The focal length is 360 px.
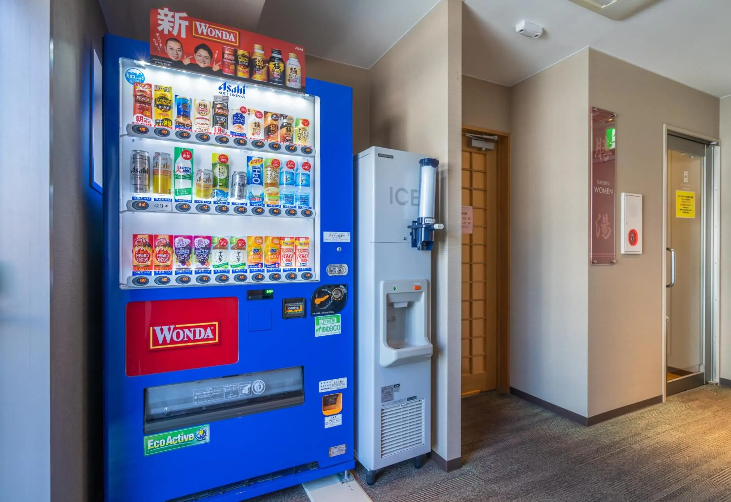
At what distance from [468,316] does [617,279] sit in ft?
4.07

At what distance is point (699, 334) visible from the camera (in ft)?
12.1

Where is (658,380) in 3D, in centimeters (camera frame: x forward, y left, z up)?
(320, -261, -116)

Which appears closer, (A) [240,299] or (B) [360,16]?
(A) [240,299]

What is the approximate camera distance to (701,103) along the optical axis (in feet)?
11.7

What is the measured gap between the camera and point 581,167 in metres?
2.78

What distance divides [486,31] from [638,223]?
201 centimetres

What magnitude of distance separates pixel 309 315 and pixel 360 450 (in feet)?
2.99

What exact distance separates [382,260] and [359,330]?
1.58ft

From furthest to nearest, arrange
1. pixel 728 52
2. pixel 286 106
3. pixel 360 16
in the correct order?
1. pixel 728 52
2. pixel 360 16
3. pixel 286 106

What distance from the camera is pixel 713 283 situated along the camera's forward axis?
3.70 metres

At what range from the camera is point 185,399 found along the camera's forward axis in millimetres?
1690

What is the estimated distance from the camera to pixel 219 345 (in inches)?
68.2

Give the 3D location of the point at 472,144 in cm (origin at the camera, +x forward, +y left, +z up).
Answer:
(334, -100, 99)

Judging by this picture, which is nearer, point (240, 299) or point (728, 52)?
point (240, 299)

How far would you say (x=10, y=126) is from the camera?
43.8 inches

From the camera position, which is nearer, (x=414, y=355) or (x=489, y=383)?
(x=414, y=355)

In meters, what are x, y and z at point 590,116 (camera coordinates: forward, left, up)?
(2.75, -1.73, 1.03)

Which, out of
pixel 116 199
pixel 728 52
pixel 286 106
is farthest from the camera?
pixel 728 52

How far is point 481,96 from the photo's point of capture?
3297 millimetres

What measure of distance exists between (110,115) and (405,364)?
6.27 feet

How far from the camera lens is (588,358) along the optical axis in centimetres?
272

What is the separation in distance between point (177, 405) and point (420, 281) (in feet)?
4.61
